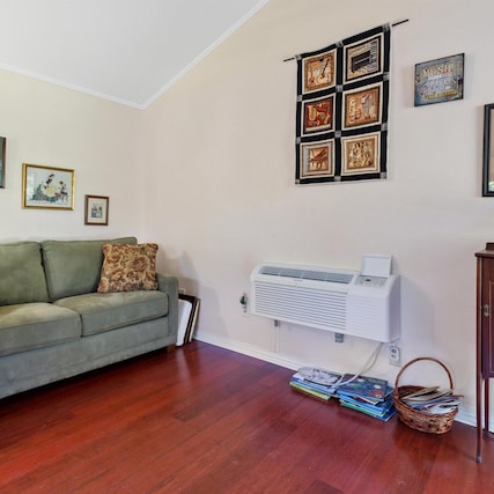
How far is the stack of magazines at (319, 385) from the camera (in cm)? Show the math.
Edge pixels: (292, 375), (335, 392)
True size: about 30.9 cm
Size in the image = sqrt((335 - 292)^2 + (392 - 375)^2) = 46 px
Focal length: about 370 px
Depth = focal length * true size / size in the image = 370 * 30.9 / 46 = 248.5 cm
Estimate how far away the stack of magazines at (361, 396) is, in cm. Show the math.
Edge pixels: (335, 390), (395, 411)
True size: about 37.7 cm
Size in the image = sqrt((395 - 335)^2 + (411 - 390)^2) = 64 px
Depth = focal length * true size / size in the image = 370 * 37.7 / 64 = 218.0 cm
